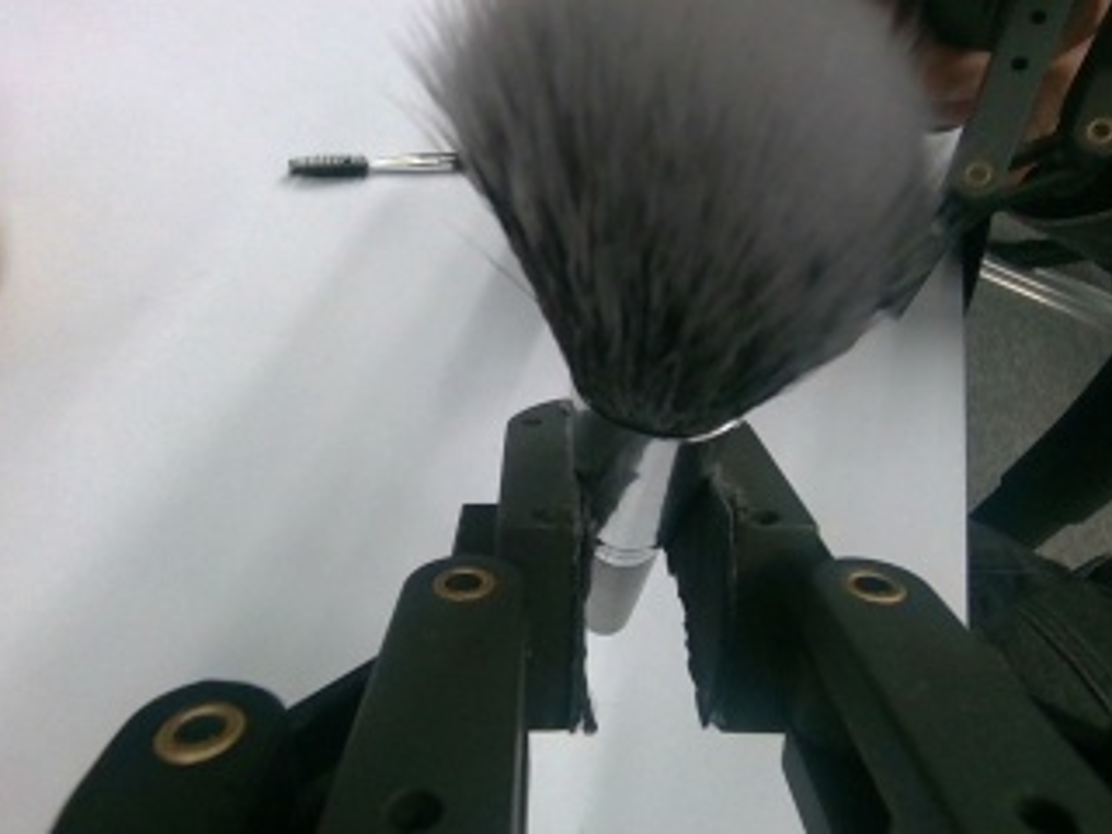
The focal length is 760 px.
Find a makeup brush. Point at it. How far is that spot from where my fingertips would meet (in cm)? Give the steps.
Where the fingertips would meet: at (620, 467), depth ≈ 11.4 cm
Makeup brush: at (686, 133), depth ≈ 6.1 cm
Ahead = object depth - fingertip depth = 6.1 - 11.4 = -5.3 cm
Right of the fingertips ≈ 0.1 cm
Down from the fingertips ≈ -3.1 cm
Total distance = √(ahead² + right² + down²) = √((-5.3)² + 0.1² + (-3.1)²) = 6.1 cm
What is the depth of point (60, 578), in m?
0.180
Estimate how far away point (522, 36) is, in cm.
6.2
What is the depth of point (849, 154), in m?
0.063
